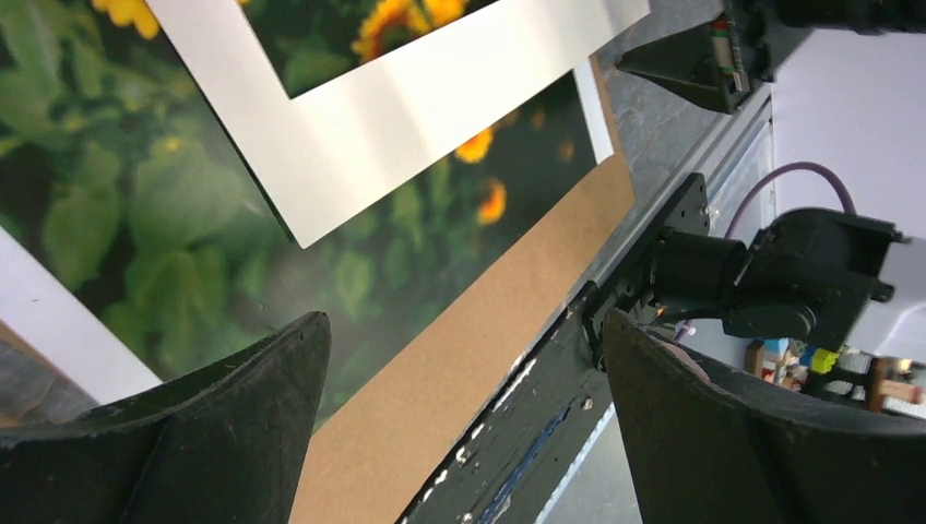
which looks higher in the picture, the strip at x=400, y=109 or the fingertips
The strip at x=400, y=109
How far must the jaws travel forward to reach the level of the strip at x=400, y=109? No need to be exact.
11cm
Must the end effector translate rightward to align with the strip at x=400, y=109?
Nope
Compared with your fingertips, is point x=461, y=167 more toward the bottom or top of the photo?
Top
